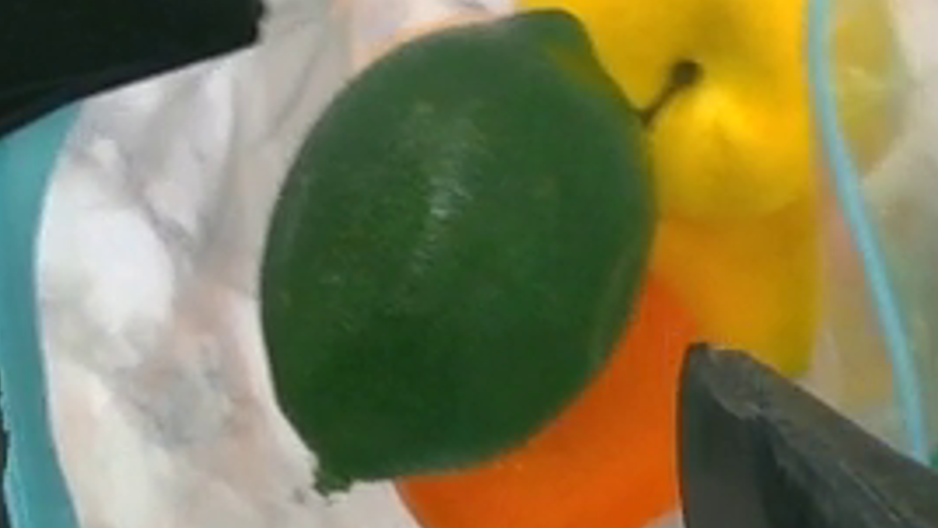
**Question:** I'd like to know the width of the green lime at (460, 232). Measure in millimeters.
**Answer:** About 68mm

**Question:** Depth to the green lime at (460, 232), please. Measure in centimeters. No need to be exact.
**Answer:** About 22cm

